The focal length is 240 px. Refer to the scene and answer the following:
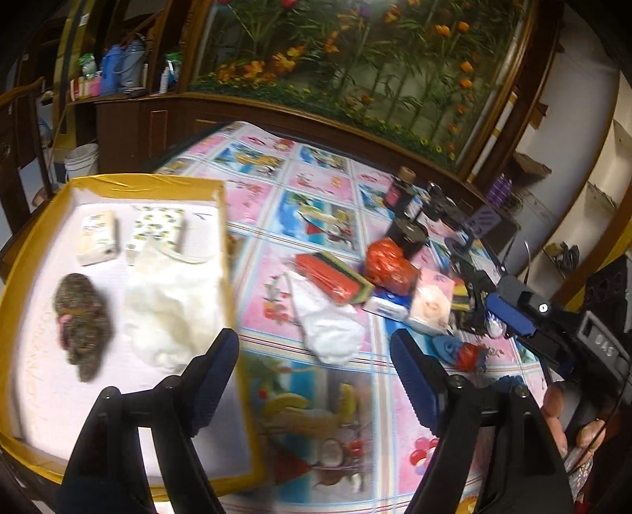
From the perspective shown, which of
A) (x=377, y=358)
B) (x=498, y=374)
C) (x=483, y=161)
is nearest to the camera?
(x=377, y=358)

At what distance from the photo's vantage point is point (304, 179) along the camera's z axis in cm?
45.8

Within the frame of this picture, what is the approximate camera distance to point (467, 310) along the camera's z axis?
29.4 centimetres

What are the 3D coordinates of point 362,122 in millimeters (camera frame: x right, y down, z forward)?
(266, -800, 1171)

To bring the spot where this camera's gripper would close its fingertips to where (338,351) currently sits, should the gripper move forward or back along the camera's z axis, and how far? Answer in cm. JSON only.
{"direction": "forward", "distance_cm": 5.6}

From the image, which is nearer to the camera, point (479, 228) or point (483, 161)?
point (479, 228)

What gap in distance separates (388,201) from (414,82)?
113.4 centimetres

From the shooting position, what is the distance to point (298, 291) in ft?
0.796

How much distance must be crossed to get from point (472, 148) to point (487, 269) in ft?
3.884

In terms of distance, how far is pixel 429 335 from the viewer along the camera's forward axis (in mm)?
269

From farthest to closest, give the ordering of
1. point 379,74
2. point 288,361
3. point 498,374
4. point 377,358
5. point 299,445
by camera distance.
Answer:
1. point 379,74
2. point 498,374
3. point 377,358
4. point 288,361
5. point 299,445

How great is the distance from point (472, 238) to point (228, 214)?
1.567ft

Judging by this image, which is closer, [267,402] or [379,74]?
[267,402]

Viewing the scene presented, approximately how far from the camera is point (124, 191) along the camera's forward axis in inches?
9.15

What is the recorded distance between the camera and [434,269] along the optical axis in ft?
1.245

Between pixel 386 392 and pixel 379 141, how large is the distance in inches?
50.89

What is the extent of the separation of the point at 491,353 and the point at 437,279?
0.163 meters

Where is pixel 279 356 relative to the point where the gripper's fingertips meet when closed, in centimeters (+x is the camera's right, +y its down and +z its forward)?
(-3.0, 4.3, 6.9)

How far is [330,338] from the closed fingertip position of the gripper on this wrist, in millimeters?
67

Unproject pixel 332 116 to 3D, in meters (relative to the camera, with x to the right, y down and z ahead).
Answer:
(0.097, -0.826, 1.160)

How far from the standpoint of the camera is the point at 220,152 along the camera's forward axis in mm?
423

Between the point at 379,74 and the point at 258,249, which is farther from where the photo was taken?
the point at 379,74

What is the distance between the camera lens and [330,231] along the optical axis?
358 millimetres

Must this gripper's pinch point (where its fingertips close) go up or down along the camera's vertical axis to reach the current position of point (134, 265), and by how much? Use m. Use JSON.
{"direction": "up", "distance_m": 0.035}

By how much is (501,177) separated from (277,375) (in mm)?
1718

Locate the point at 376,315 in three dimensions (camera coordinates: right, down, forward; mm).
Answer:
(70, 56, 267)

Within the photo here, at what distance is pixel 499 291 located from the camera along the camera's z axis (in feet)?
0.433
